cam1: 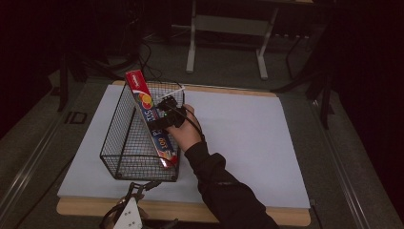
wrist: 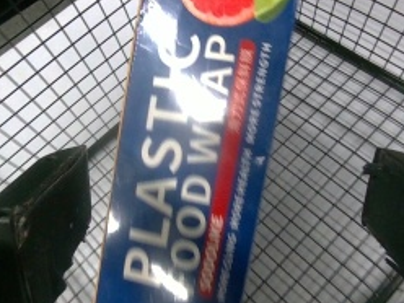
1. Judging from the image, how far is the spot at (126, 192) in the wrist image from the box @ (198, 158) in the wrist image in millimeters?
27 mm
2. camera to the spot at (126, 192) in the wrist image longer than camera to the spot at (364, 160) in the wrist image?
no
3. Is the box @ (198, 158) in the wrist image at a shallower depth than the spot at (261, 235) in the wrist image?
yes
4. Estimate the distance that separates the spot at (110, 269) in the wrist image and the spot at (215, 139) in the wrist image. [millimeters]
57 mm
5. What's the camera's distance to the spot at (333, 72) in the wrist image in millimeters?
267 mm
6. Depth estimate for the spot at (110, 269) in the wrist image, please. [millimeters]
120 mm
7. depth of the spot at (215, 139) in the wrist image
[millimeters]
114 mm
